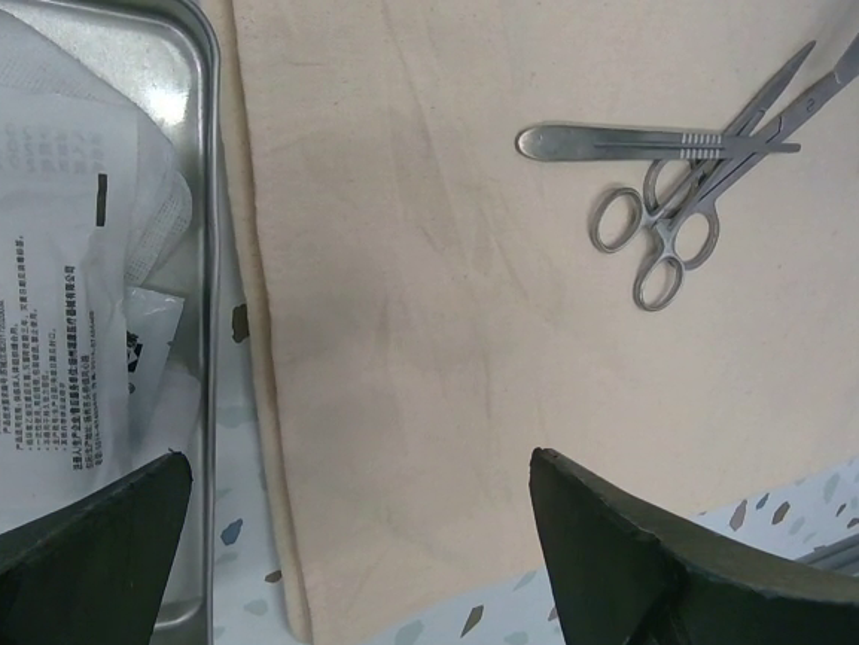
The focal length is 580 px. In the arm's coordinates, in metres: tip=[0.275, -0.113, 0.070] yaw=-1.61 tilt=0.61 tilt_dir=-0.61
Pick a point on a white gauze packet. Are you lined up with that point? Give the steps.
White gauze packet: at (20, 179)
Where the gripper would land if lowered vertically: (309, 385)
Offset right in the image ≈ -0.071 m
Offset up in the image ≈ 0.067 m
Image right, in the arm's axes = (cos(yaw), sin(yaw)) = (cos(-1.61), sin(-1.61)) = (-0.039, -0.999)
Image up, in the arm's axes = (-sin(yaw), cos(yaw)) = (0.999, -0.039)
Move = offset right × image right + offset up × image up = -0.071 × (-0.039, -0.999) + 0.067 × (0.999, -0.039) = (0.070, 0.068) m
Target = tip + move = (0.275, -0.113) + (0.070, 0.068) = (0.345, -0.045) m
Length of the move = √(0.070² + 0.068²) = 0.098 m
Lined up (within 0.02 m)? 0.098 ≥ 0.02, so no
